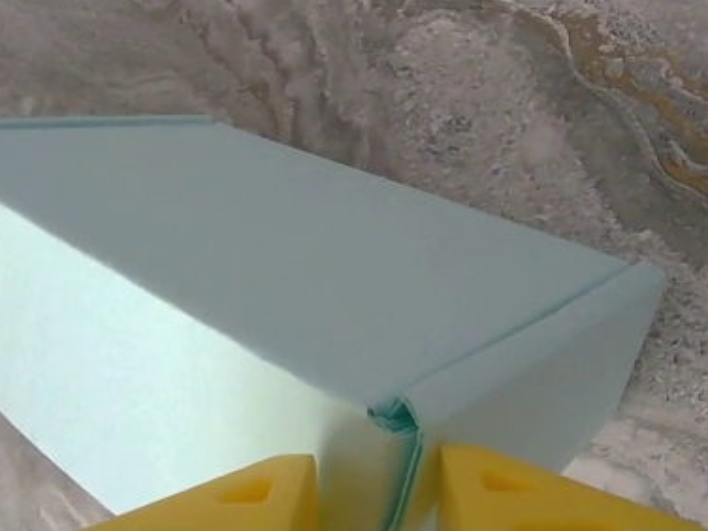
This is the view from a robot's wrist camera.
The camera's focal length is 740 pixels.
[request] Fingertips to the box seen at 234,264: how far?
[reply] 49 millimeters from the fingertips.
